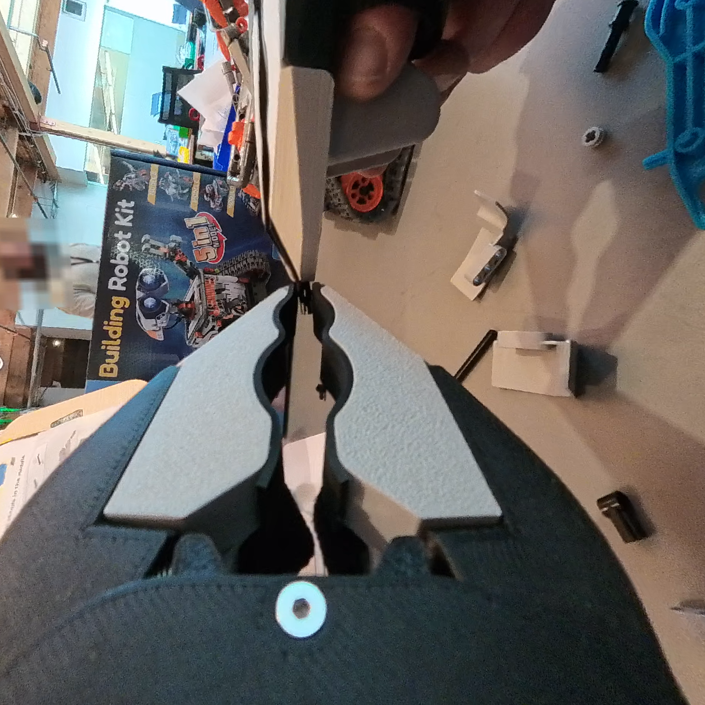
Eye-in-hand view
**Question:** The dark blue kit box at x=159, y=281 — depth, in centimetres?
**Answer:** 42.6 cm

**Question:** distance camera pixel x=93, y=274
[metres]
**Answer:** 1.649 m

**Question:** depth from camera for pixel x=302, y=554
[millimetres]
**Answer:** 358 mm

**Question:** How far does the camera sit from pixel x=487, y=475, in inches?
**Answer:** 2.9 in

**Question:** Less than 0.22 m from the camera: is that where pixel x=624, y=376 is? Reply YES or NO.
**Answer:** YES

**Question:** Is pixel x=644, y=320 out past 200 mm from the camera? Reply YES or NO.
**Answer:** NO

